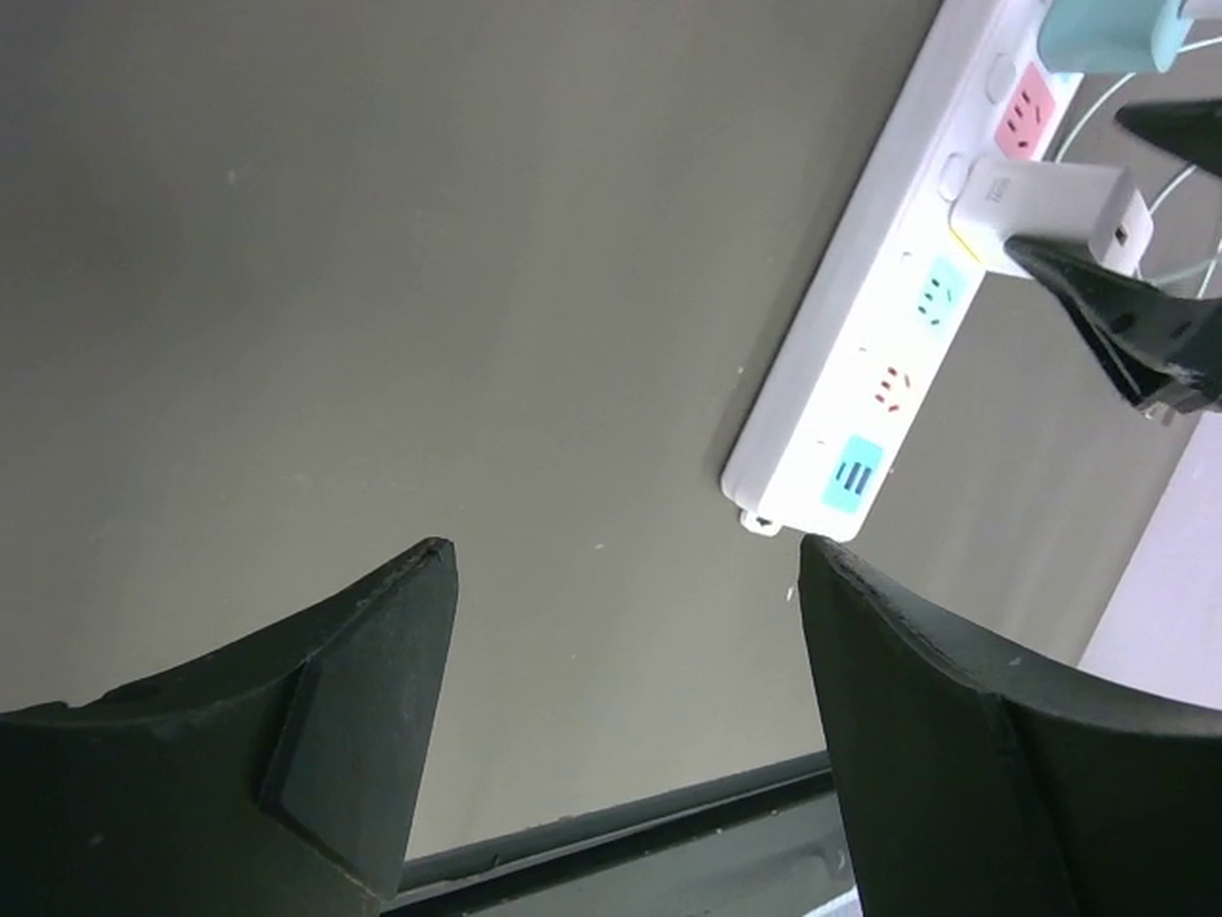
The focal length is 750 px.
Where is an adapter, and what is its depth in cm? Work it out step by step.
Position in the image: (1093, 209)
Opposite edges: (951, 213), (1151, 227)
Size in pixels = sqrt((1151 - 951)^2 + (227 - 213)^2) = 200 px
Real size: about 7.6 cm
Distance from the camera = focal length * real size / size in pixels = 750 * 7.6 / 200 = 28.5 cm
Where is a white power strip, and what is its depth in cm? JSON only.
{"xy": [898, 281], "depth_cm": 30.3}
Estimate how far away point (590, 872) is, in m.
0.382
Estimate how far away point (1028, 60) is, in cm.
30.0
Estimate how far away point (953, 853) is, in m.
0.077
